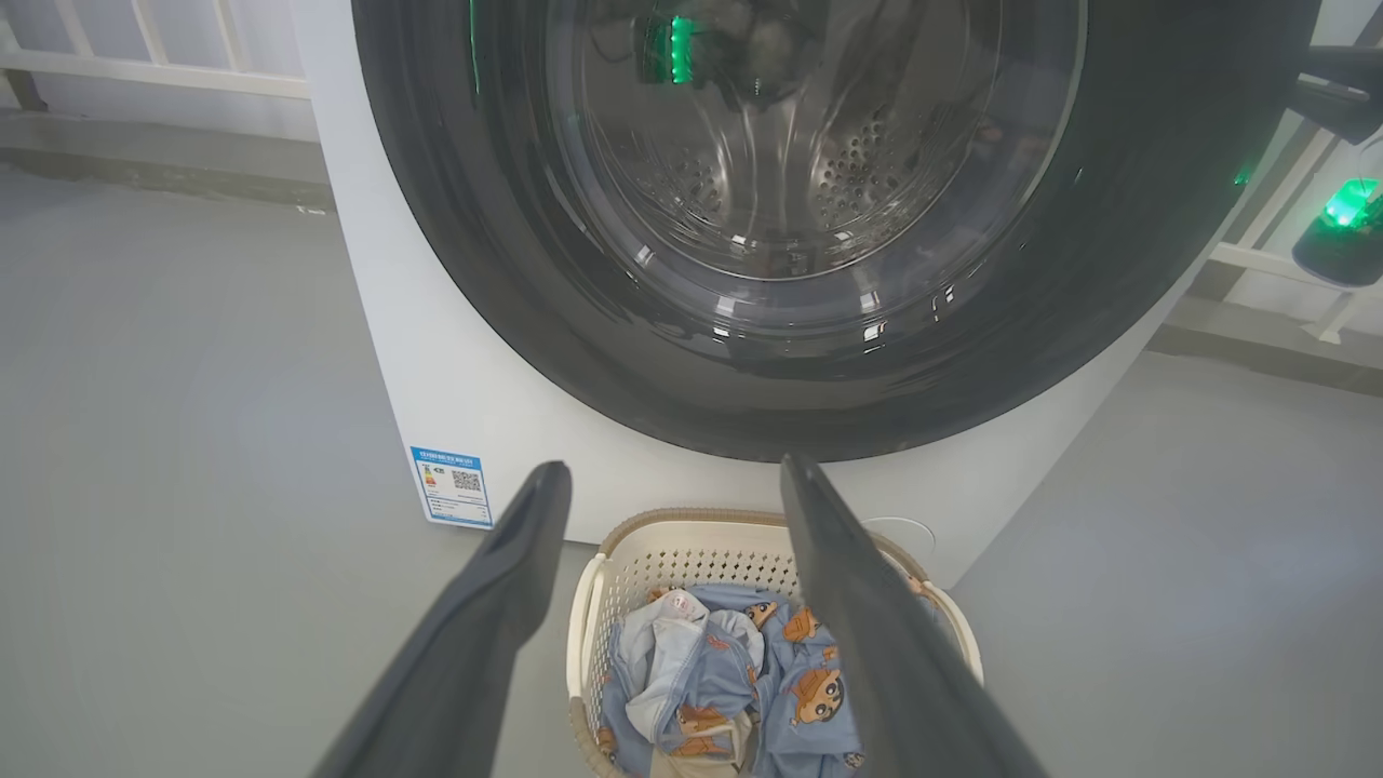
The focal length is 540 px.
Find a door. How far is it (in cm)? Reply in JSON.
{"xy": [485, 269], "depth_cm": 34.0}
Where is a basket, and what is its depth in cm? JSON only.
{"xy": [693, 518], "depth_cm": 47.5}
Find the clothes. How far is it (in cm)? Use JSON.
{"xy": [747, 693], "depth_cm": 42.8}
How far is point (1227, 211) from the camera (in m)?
0.261
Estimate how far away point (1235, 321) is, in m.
1.118
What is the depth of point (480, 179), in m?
0.313
